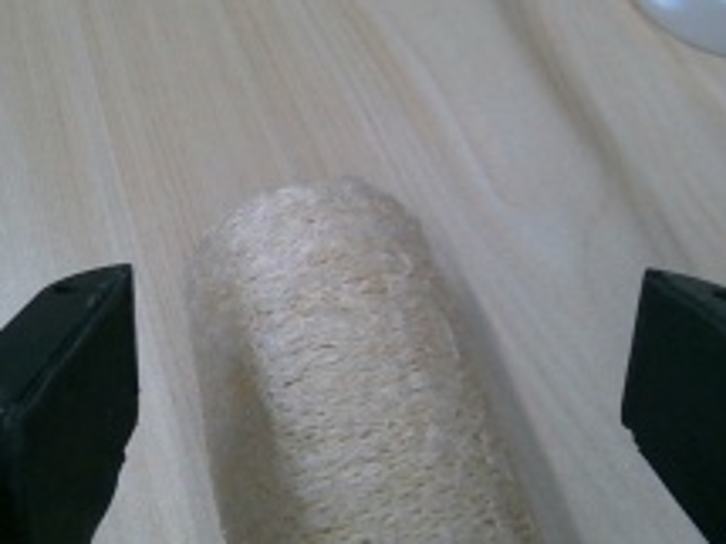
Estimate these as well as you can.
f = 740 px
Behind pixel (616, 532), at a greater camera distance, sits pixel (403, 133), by 4.0 cm.
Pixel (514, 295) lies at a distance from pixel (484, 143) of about 4.1 cm.
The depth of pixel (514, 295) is 16.6 cm.
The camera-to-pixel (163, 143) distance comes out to 18.5 cm.
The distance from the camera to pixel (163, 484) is 14.9 cm.
